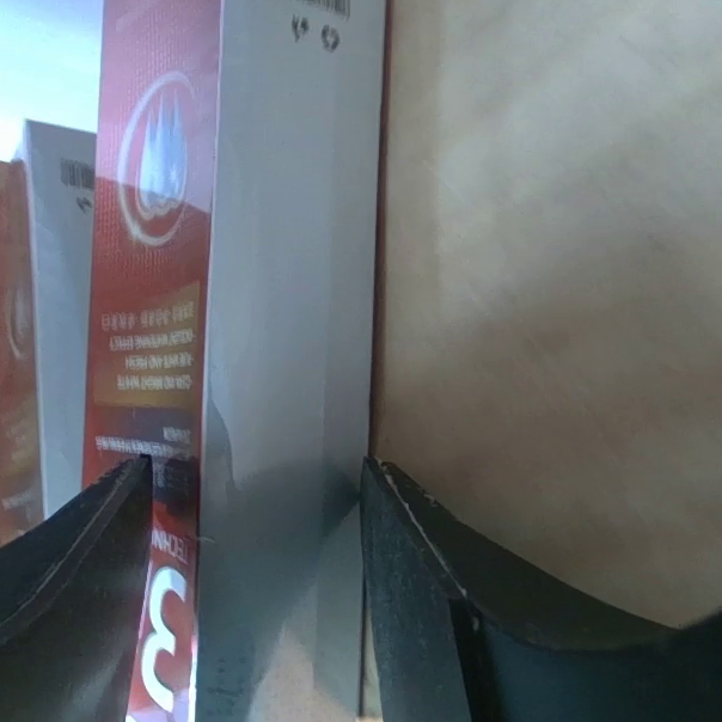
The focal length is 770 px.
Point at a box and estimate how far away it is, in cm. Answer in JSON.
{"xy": [240, 69], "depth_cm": 13.6}
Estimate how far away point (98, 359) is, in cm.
16.8
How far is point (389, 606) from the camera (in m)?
0.109
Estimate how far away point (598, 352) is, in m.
0.117
